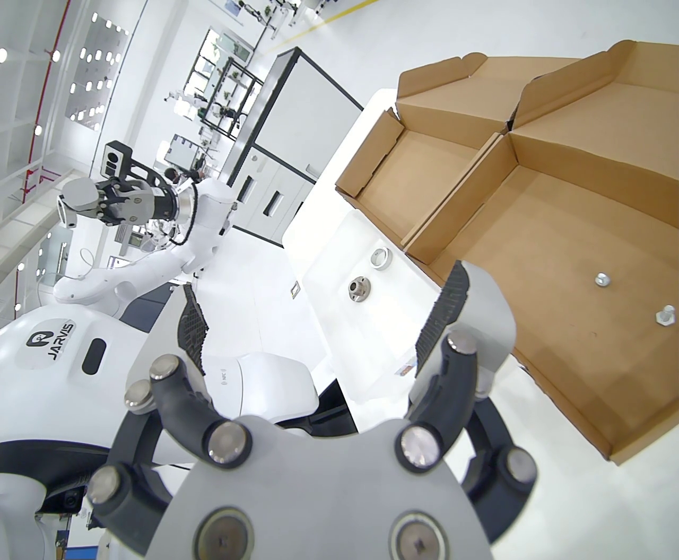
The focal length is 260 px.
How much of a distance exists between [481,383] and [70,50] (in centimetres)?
696.5

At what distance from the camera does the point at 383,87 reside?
2.010 m

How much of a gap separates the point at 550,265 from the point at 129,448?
1.344 feet

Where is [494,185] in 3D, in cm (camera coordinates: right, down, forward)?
(26.3, -13.5, 37.6)

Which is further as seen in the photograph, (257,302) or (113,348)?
(257,302)

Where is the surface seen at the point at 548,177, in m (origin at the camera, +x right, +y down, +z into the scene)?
(0.310, -0.131, 0.325)

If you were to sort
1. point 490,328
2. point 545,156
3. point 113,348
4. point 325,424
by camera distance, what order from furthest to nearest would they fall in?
1. point 325,424
2. point 113,348
3. point 545,156
4. point 490,328

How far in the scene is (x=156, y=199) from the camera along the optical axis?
0.437m

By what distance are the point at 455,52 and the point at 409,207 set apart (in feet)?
5.679

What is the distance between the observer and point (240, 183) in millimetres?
1017

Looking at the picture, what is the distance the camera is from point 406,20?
2017 millimetres

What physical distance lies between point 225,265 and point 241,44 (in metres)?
4.373

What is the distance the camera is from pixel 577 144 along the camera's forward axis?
10.06 inches

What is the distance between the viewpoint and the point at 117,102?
15.045 ft

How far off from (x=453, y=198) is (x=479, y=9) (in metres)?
2.021

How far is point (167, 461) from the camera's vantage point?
17.40 inches

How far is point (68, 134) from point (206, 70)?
2933 millimetres

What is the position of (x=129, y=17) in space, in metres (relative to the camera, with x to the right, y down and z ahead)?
(-3.359, -4.450, 3.975)

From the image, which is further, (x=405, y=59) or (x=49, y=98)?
(x=49, y=98)

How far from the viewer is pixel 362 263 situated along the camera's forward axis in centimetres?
57.6

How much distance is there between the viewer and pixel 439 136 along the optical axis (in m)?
0.500

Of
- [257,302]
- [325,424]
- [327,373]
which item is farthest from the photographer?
[257,302]

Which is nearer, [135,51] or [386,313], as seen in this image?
[386,313]
